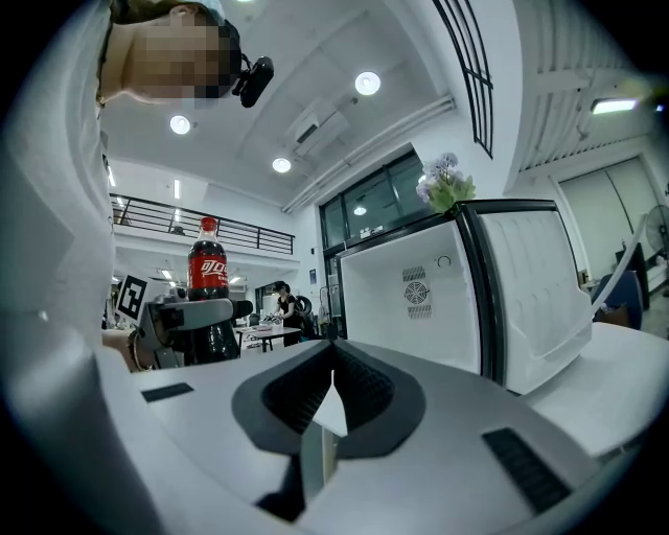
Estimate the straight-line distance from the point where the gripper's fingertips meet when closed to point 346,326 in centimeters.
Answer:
43.5

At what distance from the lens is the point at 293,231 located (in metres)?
5.410

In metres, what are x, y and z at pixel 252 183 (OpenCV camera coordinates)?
(-2.502, -2.418, 4.153)

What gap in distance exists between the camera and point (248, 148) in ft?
10.166

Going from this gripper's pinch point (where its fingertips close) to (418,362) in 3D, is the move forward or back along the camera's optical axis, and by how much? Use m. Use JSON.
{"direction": "back", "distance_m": 0.037}

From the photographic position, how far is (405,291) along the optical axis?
1.949 ft

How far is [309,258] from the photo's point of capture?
4802 millimetres

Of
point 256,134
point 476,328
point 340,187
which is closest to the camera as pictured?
point 476,328

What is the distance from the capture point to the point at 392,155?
331.4cm

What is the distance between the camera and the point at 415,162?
3.140 meters

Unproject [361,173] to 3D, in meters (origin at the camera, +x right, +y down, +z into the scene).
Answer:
(0.694, -2.411, 3.896)

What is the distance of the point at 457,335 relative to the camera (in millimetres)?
438

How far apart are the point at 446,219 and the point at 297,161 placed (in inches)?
180.09

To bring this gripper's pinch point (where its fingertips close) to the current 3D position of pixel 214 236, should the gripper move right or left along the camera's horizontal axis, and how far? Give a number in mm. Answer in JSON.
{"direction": "left", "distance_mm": 189}

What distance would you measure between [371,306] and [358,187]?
4.430m

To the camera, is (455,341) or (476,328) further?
(455,341)

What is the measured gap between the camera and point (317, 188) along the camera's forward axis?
464.1 centimetres

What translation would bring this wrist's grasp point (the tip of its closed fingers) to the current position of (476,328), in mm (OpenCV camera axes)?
(318, 91, 159)

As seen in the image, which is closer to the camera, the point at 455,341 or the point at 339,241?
the point at 455,341

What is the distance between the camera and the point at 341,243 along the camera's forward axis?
4427 millimetres

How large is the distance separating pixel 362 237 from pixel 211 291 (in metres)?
3.939

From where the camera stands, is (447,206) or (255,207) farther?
(255,207)

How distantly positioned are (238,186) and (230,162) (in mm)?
896

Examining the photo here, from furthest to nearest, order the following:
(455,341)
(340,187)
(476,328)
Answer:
(340,187), (455,341), (476,328)

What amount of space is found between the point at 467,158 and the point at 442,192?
323.2 centimetres

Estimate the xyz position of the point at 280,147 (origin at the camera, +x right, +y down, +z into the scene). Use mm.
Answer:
(-1362, -2881, 3306)

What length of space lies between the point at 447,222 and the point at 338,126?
4042 millimetres
